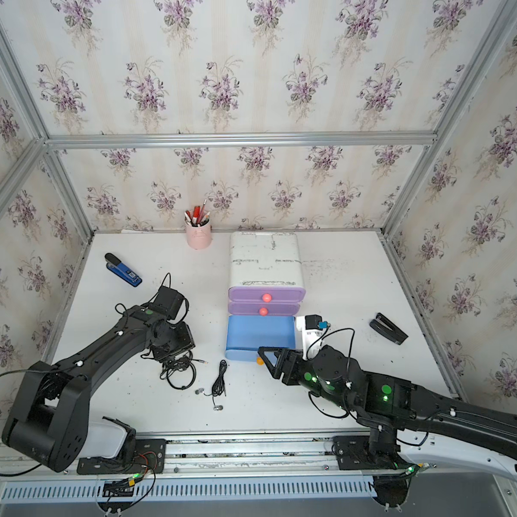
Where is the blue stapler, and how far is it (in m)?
(114, 264), 1.072 m
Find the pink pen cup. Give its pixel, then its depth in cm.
(199, 238), 113.6 cm
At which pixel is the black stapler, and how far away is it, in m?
(381, 324), 0.953 m
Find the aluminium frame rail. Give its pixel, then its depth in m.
(192, 141), 0.981 m
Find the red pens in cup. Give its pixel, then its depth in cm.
(196, 219), 113.5 cm
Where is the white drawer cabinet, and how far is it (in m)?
(257, 258), 0.850 m
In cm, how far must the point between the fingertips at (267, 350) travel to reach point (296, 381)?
10.3
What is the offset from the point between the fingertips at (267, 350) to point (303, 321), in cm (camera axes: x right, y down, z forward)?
6.9, -7.7, -5.7
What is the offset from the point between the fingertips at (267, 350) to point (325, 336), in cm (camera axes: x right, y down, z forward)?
10.4, -5.3, -8.9
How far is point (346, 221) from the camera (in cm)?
126.1
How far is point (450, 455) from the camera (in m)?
0.57
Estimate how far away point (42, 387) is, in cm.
46.5
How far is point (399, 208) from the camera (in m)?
1.17
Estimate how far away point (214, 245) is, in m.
1.19
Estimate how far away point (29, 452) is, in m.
0.42
